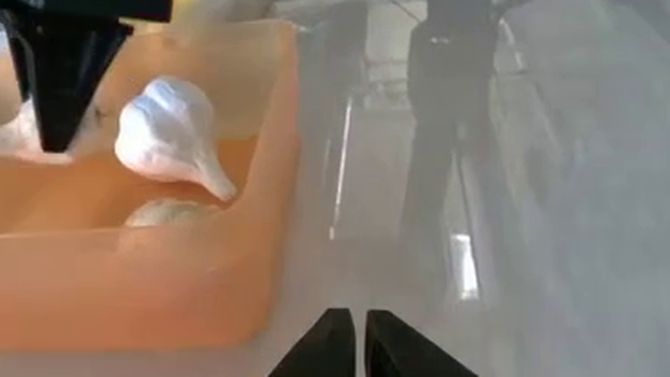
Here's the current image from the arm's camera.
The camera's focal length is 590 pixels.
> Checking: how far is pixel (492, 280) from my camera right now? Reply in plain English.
From the lens, pixel (492, 280) is about 232 mm away.
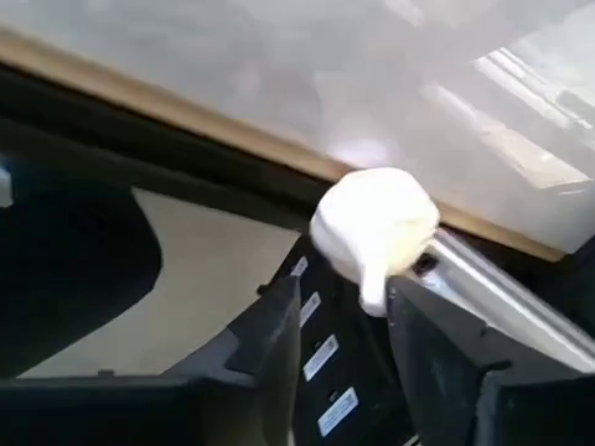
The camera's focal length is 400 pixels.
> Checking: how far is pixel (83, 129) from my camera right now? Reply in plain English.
From the lens, pixel (83, 129) is about 99 mm away.
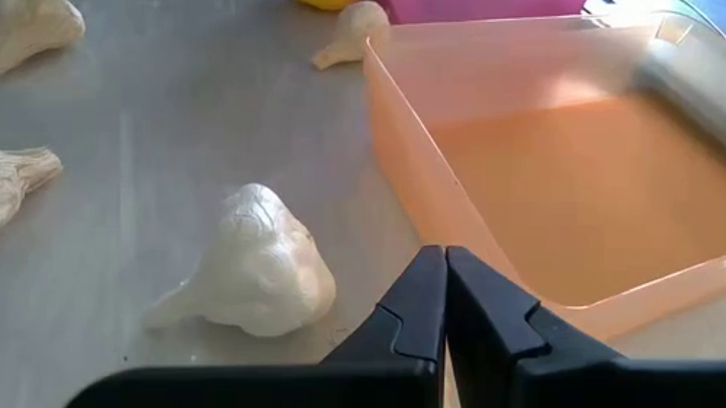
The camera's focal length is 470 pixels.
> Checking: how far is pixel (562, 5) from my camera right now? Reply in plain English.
From the lens, pixel (562, 5) is about 387 mm away.
